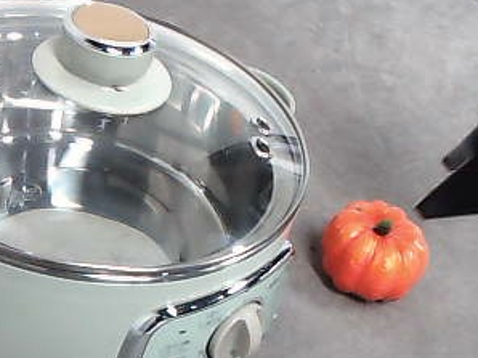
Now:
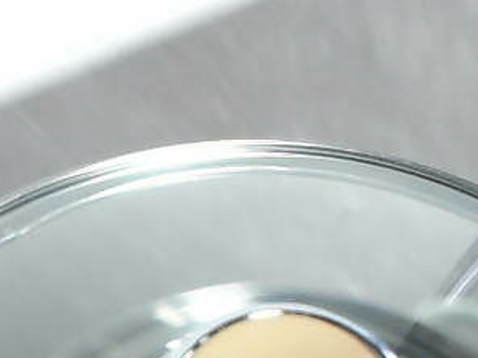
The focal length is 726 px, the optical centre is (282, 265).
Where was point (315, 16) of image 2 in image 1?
out of view
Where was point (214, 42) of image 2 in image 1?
out of view
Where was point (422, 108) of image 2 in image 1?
[272, 34]
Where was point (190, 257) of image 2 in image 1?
out of view
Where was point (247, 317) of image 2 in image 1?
out of view
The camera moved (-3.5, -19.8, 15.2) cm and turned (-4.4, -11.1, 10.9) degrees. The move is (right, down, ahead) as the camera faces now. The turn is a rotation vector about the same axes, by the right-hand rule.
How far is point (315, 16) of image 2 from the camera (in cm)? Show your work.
Same point in image 1: out of view, so can't triangulate
Depth by eye ≈ 75.5 cm
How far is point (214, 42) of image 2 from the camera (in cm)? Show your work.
Same point in image 1: out of view, so can't triangulate
Depth by eye ≈ 72.1 cm
